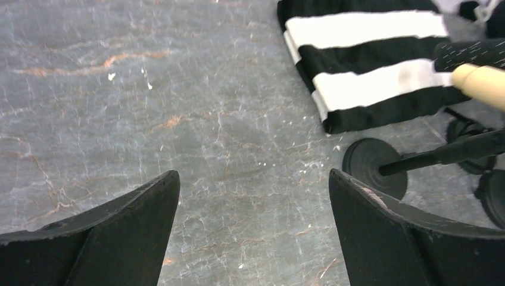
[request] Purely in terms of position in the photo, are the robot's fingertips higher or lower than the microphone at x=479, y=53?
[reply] lower
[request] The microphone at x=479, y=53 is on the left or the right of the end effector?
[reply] right
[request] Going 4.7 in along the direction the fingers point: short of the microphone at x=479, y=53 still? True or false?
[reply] true
